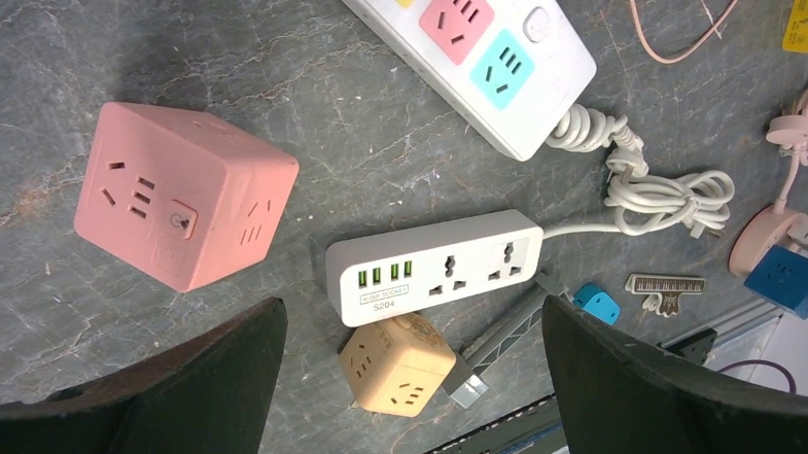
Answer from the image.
Does reaching the matte pink cube adapter at (187,180) mean moving the hand left or right?

The answer is left.

Please report the distance between the fingertips and the white adapter at (399,272). No need to be exact.

Around 6 inches to the white adapter at (399,272).

Distance from the jaw tips to the matte pink cube adapter at (187,180) along the approach axis? No need to be exact.

2 inches.

